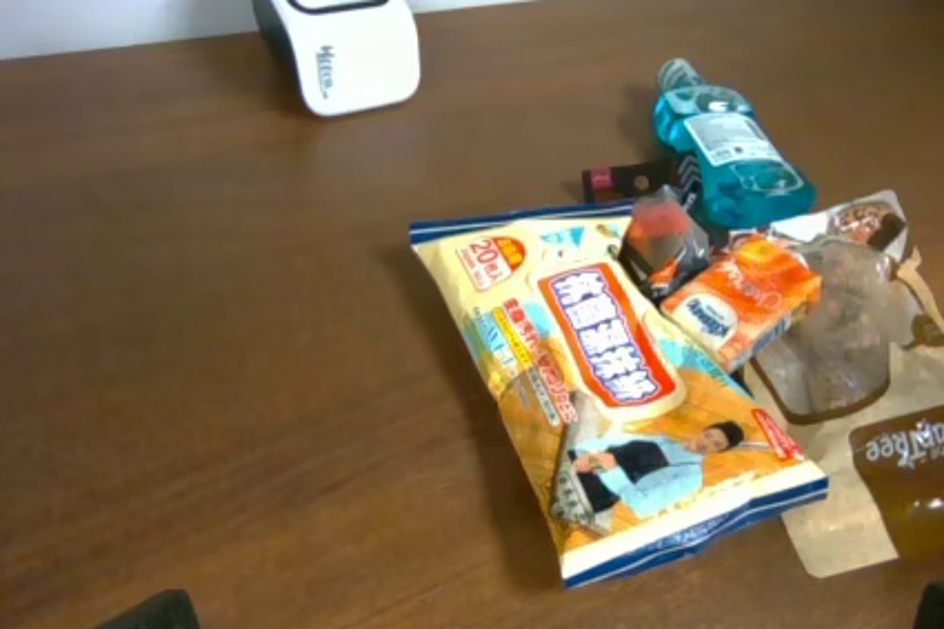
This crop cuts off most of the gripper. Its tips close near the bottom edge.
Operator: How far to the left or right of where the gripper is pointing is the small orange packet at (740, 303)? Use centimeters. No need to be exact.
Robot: 10 centimeters to the right, roughly.
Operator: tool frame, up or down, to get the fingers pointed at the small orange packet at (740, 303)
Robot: The gripper should go down.
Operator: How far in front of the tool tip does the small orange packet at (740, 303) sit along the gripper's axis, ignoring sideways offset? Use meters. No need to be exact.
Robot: 0.30 meters forward.
